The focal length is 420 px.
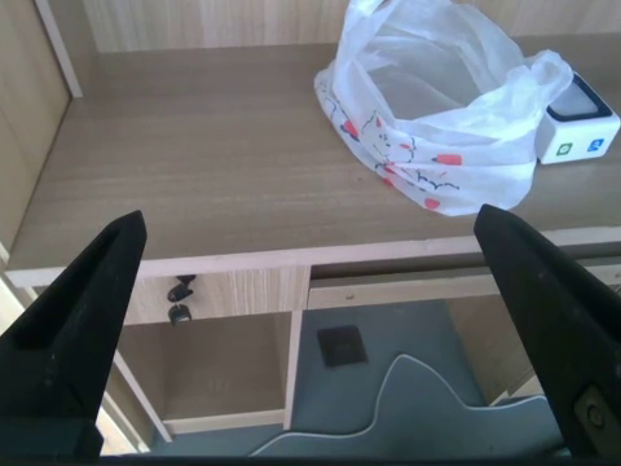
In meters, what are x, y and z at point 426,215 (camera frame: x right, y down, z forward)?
(0.131, -0.018, 0.498)

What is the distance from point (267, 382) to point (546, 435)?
69.6 cm

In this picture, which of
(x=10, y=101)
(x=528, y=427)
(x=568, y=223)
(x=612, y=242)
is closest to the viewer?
(x=10, y=101)

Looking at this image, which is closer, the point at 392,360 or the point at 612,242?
the point at 612,242

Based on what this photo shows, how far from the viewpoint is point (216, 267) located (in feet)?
1.46

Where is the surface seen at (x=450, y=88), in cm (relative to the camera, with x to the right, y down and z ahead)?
(19.7, -20.3, 62.5)

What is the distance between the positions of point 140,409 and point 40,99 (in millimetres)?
621

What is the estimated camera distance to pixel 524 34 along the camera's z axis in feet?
2.81

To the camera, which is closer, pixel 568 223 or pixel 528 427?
pixel 568 223

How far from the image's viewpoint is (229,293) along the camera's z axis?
1.676ft

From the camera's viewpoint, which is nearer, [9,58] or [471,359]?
[9,58]

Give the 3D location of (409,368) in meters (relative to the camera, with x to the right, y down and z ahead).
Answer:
(0.256, 0.359, 1.122)

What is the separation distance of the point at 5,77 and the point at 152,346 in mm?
551

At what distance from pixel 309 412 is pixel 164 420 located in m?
0.35

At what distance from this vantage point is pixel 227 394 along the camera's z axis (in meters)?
0.91

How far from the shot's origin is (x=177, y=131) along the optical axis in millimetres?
567

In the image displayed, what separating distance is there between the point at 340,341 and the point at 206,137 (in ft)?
2.49

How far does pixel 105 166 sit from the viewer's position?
510 mm

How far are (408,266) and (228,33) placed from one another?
49.0 centimetres

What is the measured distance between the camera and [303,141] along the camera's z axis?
57.3 centimetres

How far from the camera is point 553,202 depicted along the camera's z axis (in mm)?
535

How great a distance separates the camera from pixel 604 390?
0.271 feet

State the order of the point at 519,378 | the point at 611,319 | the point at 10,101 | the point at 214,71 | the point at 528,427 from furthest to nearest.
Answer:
the point at 528,427, the point at 519,378, the point at 214,71, the point at 10,101, the point at 611,319
